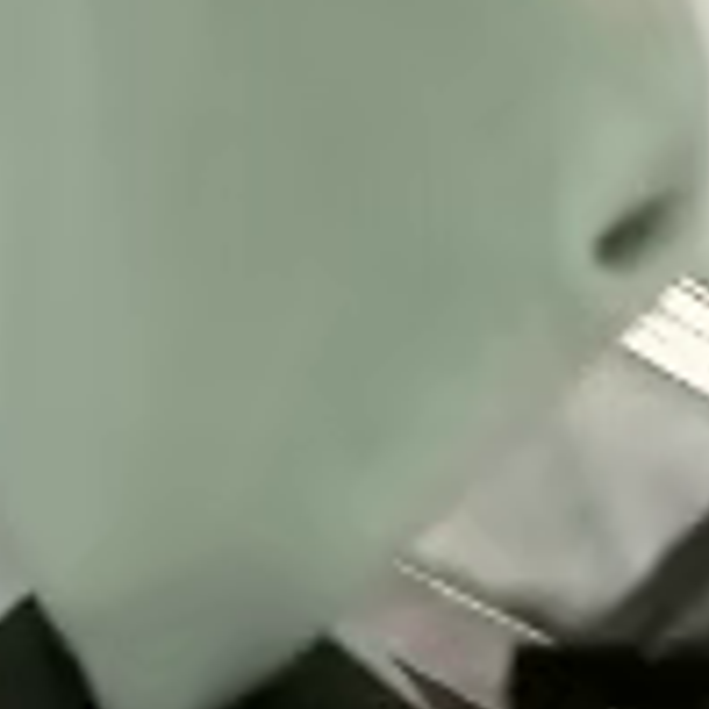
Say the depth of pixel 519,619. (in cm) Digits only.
52
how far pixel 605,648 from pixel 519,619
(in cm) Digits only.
3
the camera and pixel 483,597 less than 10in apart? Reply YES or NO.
NO
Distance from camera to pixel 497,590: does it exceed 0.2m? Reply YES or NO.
YES
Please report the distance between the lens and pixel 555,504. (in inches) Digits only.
20
